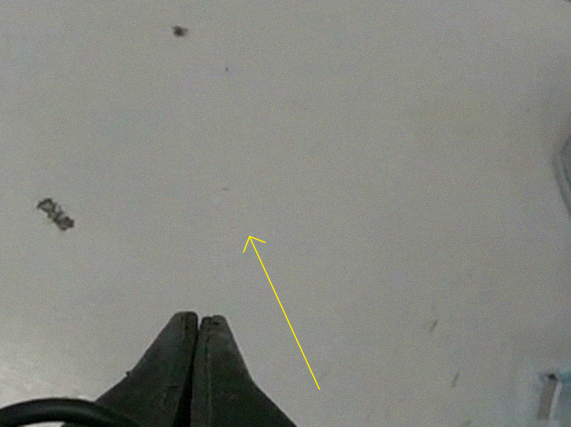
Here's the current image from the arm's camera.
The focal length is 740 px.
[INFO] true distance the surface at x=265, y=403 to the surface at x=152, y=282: 388 mm.
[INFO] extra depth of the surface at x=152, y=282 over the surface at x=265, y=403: 378 mm.
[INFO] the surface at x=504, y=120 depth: 559 mm.
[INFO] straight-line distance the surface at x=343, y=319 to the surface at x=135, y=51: 246 mm.
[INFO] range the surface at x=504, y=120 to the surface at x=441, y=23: 92 mm.
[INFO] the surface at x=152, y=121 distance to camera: 516 mm.
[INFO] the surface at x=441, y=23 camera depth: 584 mm.
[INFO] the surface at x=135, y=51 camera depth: 535 mm.
